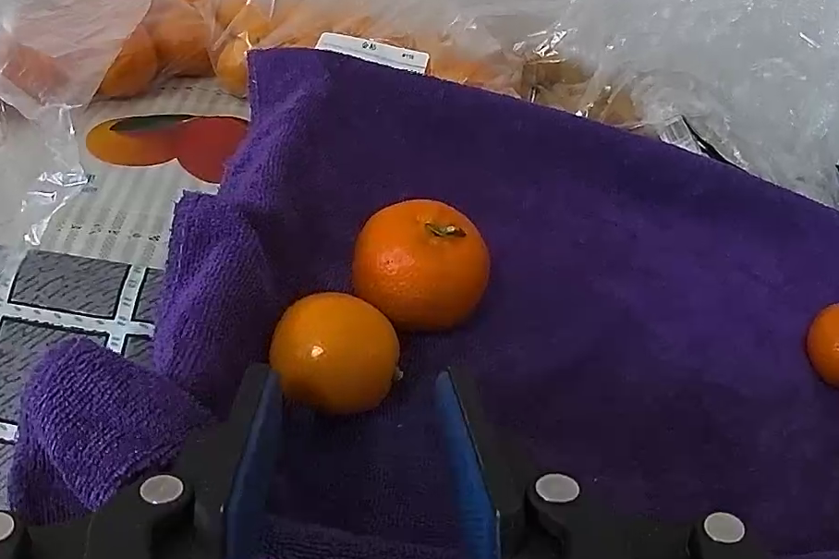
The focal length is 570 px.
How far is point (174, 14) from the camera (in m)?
0.282
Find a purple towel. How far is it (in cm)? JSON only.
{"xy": [626, 243], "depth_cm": 23.5}
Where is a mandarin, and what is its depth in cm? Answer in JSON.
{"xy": [335, 354], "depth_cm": 13.9}
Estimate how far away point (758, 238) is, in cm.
24.7
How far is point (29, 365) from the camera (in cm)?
14.3
